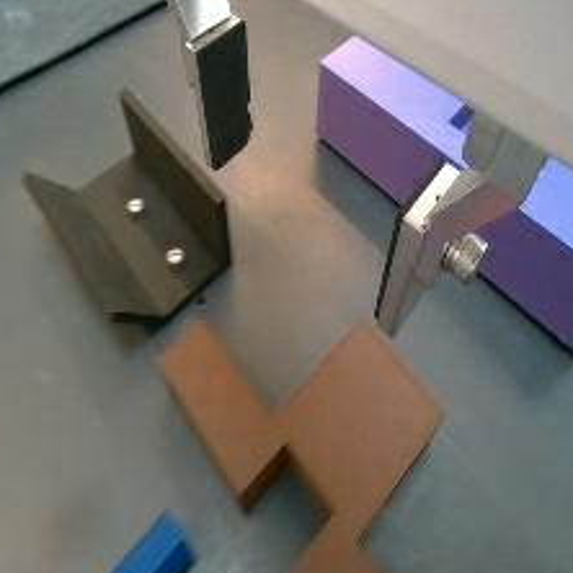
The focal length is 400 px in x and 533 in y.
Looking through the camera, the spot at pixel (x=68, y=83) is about 15.1 inches away.
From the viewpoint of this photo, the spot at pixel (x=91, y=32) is 16.0 inches away.
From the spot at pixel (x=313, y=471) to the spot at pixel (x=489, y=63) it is 6.3 inches.
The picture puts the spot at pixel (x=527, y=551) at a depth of 8.1 inches.
